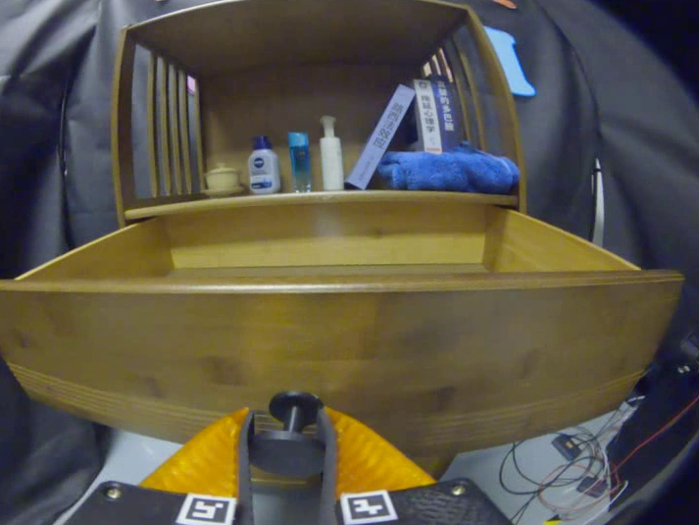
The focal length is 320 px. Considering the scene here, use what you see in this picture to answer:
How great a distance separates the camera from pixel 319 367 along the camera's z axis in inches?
5.29

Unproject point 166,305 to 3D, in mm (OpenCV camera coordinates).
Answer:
(-79, 21, 122)

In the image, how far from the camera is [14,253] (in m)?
0.419

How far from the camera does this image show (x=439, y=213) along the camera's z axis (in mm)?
440

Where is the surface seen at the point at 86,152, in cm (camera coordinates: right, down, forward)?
(-61.6, -33.8, 54.7)

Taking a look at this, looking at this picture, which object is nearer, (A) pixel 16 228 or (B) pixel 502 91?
(B) pixel 502 91

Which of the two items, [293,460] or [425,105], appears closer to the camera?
[293,460]

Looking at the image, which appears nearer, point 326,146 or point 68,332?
point 68,332

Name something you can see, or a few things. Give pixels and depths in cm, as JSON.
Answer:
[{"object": "countertop", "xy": [320, 200], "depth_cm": 37.0}, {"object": "drawer", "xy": [328, 345], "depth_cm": 13.1}]

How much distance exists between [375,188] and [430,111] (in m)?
0.205

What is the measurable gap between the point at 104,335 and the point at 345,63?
2.553 ft

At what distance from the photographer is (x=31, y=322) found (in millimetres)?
119

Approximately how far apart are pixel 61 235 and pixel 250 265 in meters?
0.542

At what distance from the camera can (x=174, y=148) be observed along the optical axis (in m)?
0.512

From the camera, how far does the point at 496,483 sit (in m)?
0.572

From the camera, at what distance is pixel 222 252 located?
448 mm

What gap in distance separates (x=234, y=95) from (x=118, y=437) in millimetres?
1120

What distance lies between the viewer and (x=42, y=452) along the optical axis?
1.280 ft
